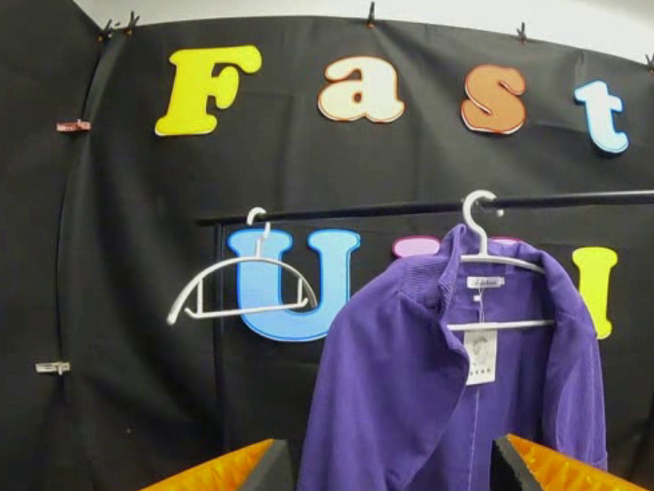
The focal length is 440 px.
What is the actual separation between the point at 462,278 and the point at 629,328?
32.36 inches

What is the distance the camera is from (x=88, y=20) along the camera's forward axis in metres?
1.03

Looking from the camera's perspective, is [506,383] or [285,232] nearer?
[506,383]

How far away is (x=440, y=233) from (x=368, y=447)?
70.1 cm

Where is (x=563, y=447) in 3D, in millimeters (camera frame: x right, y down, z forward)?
(311, 319, 458)

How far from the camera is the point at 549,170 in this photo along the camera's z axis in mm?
1051

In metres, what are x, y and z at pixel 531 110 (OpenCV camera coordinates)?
(0.580, -0.450, 1.078)

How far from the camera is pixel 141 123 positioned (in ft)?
3.63

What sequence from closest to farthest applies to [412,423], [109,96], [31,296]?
[412,423] < [31,296] < [109,96]

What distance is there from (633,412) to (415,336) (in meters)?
1.04

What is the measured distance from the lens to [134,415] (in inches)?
41.20

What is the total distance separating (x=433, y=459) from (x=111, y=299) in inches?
36.82

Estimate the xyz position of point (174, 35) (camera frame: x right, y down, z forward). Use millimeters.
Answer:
(-510, -742, 1147)

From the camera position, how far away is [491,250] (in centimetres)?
53.6

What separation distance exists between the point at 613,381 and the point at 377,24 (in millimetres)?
1403

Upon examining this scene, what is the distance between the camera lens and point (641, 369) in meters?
0.94

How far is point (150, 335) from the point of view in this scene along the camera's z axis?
3.497ft

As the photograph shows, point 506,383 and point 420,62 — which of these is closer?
point 506,383

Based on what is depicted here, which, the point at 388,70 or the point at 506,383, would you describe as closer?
the point at 506,383

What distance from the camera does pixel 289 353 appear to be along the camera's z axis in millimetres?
1046

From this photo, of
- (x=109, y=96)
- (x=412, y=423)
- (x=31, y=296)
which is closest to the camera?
(x=412, y=423)

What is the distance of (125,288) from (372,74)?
0.96m

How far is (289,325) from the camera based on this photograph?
3.417 ft
